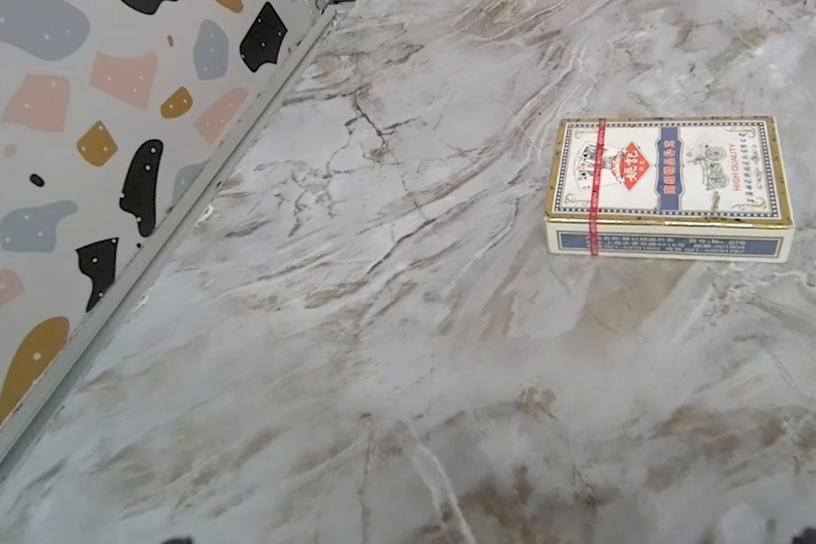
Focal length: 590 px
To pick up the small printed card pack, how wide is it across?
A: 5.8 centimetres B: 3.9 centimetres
A
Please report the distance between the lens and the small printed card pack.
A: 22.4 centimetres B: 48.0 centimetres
A
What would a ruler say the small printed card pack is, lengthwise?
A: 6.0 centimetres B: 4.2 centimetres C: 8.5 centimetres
C
